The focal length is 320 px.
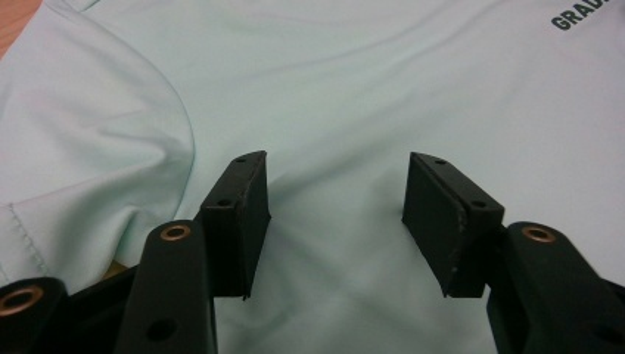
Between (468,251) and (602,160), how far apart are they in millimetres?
100

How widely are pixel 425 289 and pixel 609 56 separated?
0.150 meters

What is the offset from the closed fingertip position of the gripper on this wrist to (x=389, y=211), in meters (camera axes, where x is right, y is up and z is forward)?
(0.017, -0.004, -0.004)

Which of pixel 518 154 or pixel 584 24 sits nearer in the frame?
pixel 518 154

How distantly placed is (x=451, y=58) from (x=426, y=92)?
0.026 metres

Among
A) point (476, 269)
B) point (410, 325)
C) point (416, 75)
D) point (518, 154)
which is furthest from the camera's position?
point (416, 75)

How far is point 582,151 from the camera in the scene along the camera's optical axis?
12.5 cm

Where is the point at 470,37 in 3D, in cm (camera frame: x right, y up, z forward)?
(7.8, 6.9, 15.8)

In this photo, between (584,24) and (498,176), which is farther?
(584,24)

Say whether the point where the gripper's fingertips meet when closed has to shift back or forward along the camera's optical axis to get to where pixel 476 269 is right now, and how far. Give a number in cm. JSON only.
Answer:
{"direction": "back", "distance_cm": 4.5}

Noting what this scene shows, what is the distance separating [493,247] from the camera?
0.067 m

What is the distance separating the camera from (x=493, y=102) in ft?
0.452

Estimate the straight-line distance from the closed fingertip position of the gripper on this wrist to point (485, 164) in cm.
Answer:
5.9

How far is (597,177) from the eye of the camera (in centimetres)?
11.9

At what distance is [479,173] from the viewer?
12.1cm

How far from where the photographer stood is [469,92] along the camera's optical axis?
14.1 centimetres

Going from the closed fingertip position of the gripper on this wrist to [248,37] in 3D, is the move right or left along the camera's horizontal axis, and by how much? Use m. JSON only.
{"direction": "left", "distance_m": 0.042}

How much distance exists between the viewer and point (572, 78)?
0.146 m

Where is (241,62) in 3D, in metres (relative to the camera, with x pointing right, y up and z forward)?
(-0.035, 0.056, 0.156)

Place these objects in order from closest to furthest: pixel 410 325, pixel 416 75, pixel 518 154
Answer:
pixel 410 325 < pixel 518 154 < pixel 416 75

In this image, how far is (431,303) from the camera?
0.337ft

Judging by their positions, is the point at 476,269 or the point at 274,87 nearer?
the point at 476,269

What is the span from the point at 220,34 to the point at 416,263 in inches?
5.57

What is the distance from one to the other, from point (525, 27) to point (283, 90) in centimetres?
12.9

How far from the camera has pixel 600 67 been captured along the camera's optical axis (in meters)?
0.150

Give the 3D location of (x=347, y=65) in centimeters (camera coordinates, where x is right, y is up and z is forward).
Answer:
(1.6, 5.2, 14.9)
